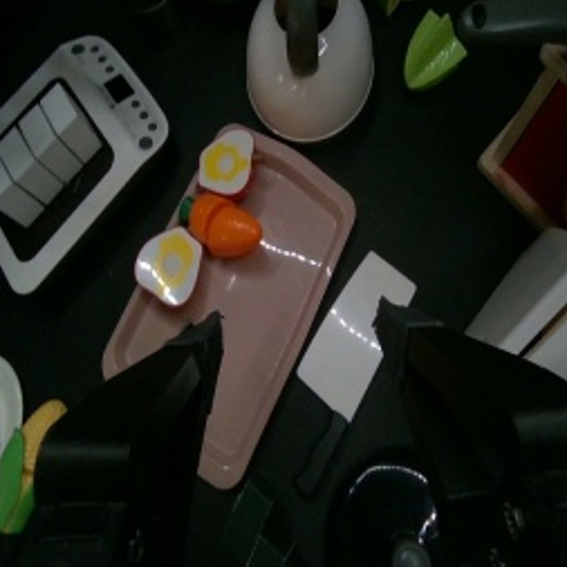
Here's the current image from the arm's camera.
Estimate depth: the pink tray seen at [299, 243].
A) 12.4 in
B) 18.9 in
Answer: A) 12.4 in
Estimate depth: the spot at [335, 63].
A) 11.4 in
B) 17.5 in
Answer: A) 11.4 in
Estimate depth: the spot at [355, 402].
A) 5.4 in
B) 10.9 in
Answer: B) 10.9 in
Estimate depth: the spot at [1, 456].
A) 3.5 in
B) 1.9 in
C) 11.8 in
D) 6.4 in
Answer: C) 11.8 in
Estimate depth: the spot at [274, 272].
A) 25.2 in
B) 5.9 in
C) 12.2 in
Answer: C) 12.2 in
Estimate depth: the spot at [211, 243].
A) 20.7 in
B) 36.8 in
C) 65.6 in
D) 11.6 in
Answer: D) 11.6 in
